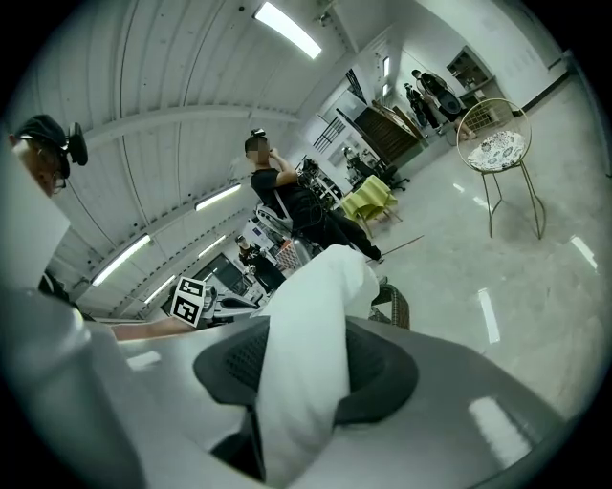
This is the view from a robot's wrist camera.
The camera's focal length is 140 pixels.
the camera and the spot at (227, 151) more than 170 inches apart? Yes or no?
No.
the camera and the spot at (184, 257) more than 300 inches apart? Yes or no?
No.
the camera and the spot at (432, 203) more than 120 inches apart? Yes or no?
No.
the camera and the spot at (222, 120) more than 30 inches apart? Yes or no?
Yes.
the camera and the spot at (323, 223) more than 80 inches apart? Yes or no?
No.
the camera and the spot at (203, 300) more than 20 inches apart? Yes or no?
No.
